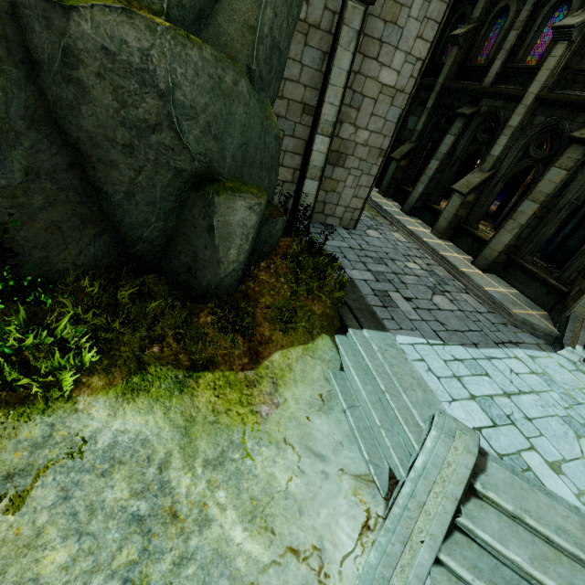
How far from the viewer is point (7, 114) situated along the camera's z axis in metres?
3.69

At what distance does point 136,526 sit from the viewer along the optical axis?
323 cm

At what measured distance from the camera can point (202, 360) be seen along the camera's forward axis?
4879mm

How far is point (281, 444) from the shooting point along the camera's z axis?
451cm

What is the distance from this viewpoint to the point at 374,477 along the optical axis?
14.1 ft

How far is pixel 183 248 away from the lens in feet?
18.1

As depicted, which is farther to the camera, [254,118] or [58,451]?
[254,118]

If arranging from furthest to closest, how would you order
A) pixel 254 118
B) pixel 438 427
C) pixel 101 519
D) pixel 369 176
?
1. pixel 369 176
2. pixel 254 118
3. pixel 438 427
4. pixel 101 519

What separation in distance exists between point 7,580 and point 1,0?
6199 millimetres

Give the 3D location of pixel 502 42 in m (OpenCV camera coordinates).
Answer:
(8.27, -9.86, 11.53)

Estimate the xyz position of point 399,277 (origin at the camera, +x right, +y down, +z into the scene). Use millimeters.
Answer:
(3310, -465, 9016)

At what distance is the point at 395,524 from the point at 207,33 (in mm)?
7692

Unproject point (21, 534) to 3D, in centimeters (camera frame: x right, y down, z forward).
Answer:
(-260, 232, 280)

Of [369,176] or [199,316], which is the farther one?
[369,176]

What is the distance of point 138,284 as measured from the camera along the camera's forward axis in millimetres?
5445

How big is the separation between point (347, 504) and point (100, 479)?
3.15 meters

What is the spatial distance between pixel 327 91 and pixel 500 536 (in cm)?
936

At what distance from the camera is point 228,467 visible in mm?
4043

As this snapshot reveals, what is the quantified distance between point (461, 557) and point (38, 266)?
6852 millimetres

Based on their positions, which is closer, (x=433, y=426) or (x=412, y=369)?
(x=433, y=426)

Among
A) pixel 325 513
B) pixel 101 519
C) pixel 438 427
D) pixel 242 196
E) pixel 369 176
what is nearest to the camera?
pixel 101 519

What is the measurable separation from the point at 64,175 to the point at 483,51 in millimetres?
16631

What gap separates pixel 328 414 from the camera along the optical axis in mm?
5105
